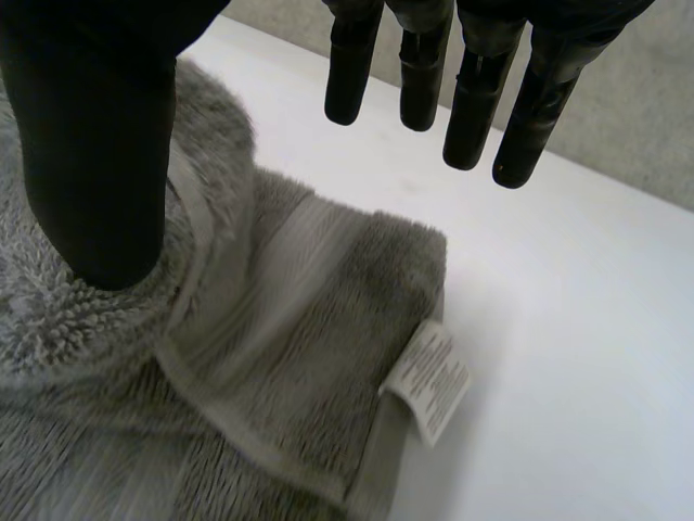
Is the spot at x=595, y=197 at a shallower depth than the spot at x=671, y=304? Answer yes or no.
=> No
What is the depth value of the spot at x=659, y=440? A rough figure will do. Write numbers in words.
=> Thirty-three centimetres
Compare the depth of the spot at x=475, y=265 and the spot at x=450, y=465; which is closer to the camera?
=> The spot at x=450, y=465
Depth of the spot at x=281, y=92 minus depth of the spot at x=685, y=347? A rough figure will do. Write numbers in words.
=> Twenty centimetres
